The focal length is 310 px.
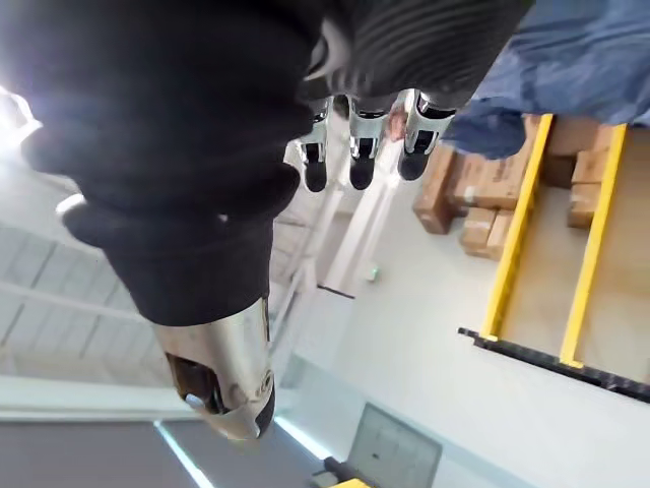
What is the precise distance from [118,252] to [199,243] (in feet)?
0.051

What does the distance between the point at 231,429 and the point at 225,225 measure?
0.079 meters

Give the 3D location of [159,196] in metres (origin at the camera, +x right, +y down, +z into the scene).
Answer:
(-0.027, -0.010, 0.053)

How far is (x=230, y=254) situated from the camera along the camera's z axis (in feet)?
0.220

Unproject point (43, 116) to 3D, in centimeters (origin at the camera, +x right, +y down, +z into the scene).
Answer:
(-3.8, -1.9, 4.3)

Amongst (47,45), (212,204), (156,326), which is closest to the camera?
(47,45)

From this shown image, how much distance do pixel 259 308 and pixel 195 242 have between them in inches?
1.17

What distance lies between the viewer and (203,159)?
5.0cm

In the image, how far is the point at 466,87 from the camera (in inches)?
2.94

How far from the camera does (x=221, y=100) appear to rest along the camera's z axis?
45 mm

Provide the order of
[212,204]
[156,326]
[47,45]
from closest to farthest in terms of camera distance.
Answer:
[47,45]
[212,204]
[156,326]

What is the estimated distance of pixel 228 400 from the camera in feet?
0.315

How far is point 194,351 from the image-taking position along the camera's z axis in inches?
3.26

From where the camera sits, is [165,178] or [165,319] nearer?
[165,178]

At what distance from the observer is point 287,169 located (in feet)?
0.209

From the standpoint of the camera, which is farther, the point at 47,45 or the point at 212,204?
the point at 212,204

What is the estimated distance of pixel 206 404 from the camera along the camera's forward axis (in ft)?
0.318

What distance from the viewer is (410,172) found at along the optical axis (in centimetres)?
18.5

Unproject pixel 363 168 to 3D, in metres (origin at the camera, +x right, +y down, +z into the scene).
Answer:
(0.025, -0.047, 0.170)

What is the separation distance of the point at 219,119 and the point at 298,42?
0.016 metres
